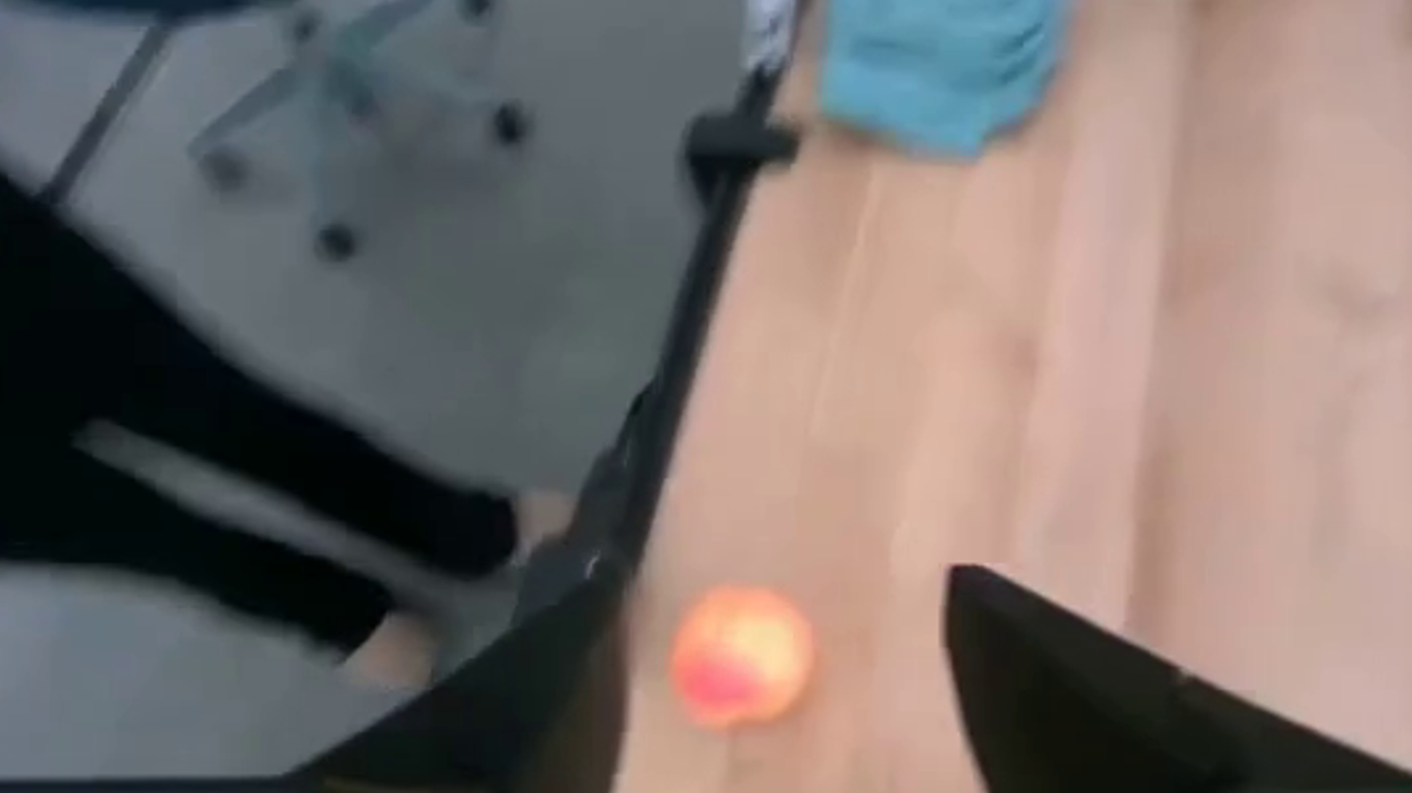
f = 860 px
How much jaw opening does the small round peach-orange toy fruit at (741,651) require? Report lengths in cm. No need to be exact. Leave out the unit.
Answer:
5
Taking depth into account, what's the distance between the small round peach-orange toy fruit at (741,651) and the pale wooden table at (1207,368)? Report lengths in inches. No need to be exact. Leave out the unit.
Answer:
9
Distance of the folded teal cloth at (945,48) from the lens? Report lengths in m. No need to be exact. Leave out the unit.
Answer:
0.42
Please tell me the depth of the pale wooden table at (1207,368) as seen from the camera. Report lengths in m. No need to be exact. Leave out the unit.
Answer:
0.36
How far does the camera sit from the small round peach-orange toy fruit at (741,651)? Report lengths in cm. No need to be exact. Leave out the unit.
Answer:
31
